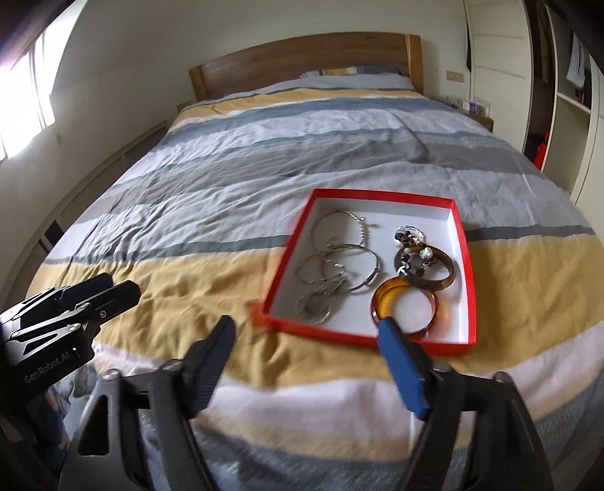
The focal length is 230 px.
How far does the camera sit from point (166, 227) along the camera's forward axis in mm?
395

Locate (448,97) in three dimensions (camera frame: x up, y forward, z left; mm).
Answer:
(1347, 1344, -1186)

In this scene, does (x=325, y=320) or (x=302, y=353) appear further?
(x=325, y=320)

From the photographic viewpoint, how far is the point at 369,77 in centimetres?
115.2

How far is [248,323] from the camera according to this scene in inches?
9.13

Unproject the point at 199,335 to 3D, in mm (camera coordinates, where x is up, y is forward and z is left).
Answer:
(-84, 221, 116)

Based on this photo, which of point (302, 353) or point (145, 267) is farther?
point (145, 267)

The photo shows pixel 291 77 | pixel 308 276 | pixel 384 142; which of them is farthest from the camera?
pixel 291 77

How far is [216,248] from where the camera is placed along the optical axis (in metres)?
0.33

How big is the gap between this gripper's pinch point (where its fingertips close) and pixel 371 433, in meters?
0.11

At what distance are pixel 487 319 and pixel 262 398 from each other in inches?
9.46

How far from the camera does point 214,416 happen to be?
0.16m

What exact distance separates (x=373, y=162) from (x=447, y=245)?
0.785 feet

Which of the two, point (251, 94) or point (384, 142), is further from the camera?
point (251, 94)

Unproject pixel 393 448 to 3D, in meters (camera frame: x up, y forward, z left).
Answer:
(-0.145, 0.123, -0.065)

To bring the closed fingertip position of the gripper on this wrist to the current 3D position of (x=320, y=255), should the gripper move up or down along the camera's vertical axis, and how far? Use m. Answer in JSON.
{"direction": "up", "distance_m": 0.040}

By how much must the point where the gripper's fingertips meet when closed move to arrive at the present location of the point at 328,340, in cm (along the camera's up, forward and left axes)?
(-4.2, 8.0, -1.8)

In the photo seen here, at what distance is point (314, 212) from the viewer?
0.33m

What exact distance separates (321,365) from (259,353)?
62 mm

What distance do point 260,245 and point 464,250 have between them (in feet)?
0.86

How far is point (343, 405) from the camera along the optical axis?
15.3 centimetres

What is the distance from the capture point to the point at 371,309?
0.23m

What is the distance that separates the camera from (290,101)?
1.10 metres

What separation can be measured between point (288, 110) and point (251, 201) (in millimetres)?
797

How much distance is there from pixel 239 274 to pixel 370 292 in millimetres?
160

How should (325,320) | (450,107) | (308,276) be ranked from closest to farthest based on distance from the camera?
(325,320), (308,276), (450,107)

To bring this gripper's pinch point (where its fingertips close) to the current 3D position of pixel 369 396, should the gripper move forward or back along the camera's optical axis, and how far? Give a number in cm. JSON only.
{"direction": "forward", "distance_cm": 2.7}
